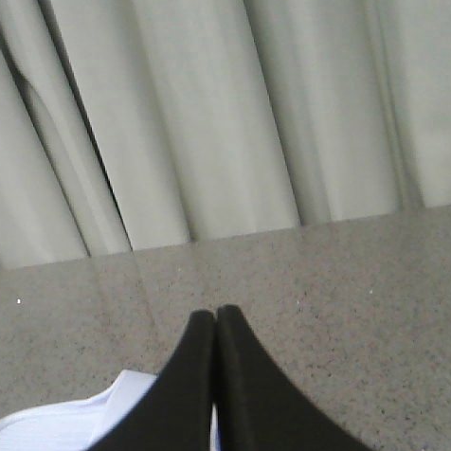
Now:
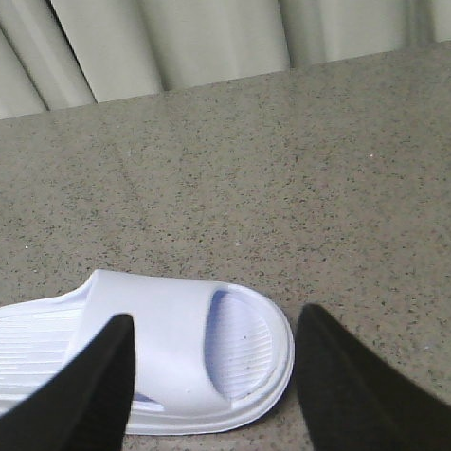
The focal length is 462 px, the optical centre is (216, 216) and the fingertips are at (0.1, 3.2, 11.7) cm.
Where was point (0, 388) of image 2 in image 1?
out of view
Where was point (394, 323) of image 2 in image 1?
[393, 428]
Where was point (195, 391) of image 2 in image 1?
out of view
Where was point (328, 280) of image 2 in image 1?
[333, 392]
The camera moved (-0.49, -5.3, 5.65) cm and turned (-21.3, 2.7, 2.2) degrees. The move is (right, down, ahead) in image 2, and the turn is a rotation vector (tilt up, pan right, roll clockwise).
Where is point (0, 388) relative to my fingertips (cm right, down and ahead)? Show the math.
In image 1: out of view, so can't triangulate
Depth ≈ 28.9 cm
Right of the camera ≈ -13.4 cm
Down from the camera ≈ 10.6 cm
From the fingertips = (right, down, depth) − fingertips = (-13.4, 10.6, 28.9) − (0.1, 3.2, 11.7) = (-13.5, 7.4, 17.2) cm
Between the fingers? no
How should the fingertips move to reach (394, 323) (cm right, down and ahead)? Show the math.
In image 1: (393, 428)
Lens distortion: small
Without the rotation = (393, 428) rotated by (21.3, -2.7, -2.2) degrees = (358, 236)
Disparity in y = 236 − 323 = -87 px
Pixels from centre = 236 − 216 = 20 px
Depth = (focal length × move down − pixels from centre × move ahead) / disparity = (462 × (-5.3) − 20 × 5.65) / (-87) = (-2448.6 − 113) / (-87) = -2561.6 / (-87) = 29.4 cm
Right of the camera ≈ 11.2 cm
Down from the camera ≈ 6.7 cm
From the fingertips = (right, down, depth) − fingertips = (11.2, 6.7, 29.4) − (0.1, 3.2, 11.7) = (11.1, 3.5, 17.7) cm
Between the fingers? no
